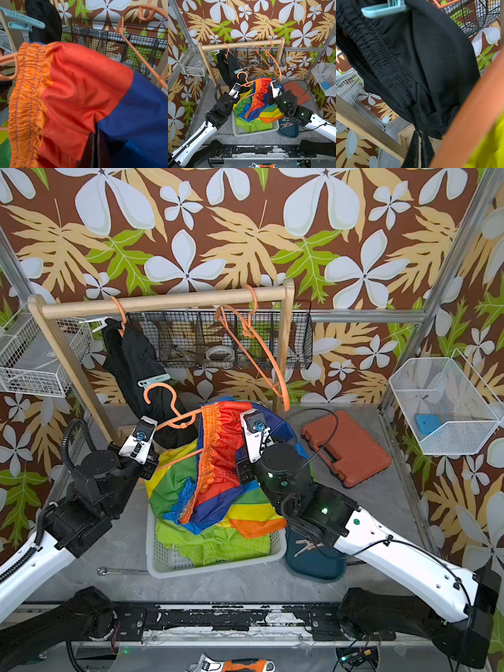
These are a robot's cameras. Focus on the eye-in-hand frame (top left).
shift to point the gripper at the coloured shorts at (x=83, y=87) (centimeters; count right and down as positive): -1.4, -4.9
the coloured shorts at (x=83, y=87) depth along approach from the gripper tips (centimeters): 0.9
